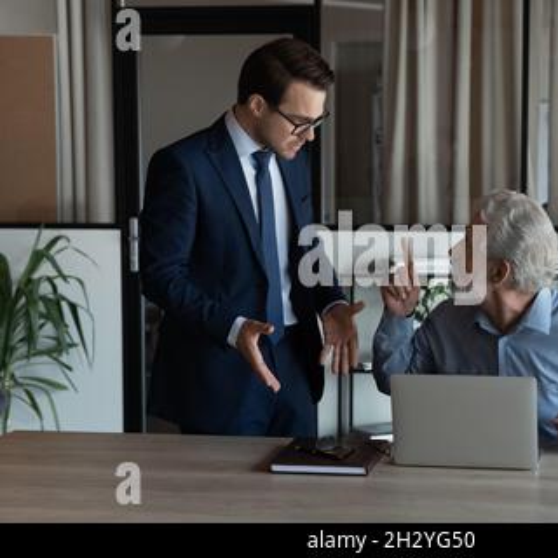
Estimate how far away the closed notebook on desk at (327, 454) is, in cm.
209.8
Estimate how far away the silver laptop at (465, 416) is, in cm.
201.4
